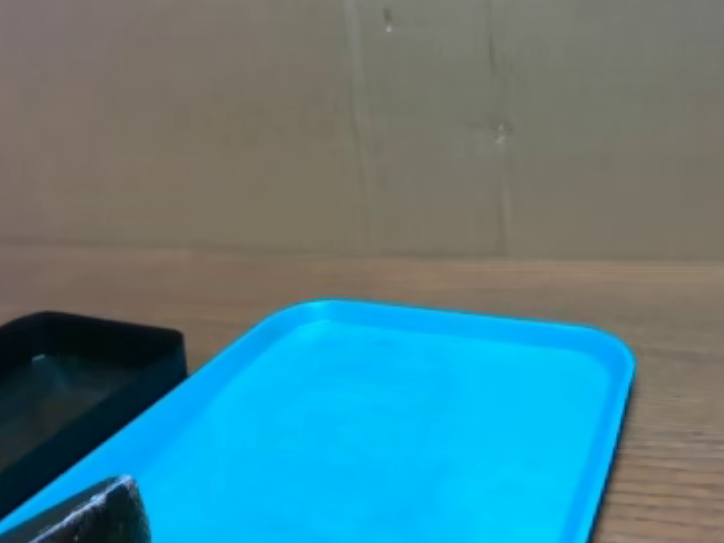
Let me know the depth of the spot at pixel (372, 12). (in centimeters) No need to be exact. 61 cm
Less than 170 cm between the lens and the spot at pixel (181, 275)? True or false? True
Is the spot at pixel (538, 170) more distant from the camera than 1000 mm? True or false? False
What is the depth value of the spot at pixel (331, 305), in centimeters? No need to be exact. 57 cm
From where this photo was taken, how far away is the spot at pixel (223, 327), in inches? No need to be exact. 23 in
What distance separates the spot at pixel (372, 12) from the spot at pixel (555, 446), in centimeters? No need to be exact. 43 cm
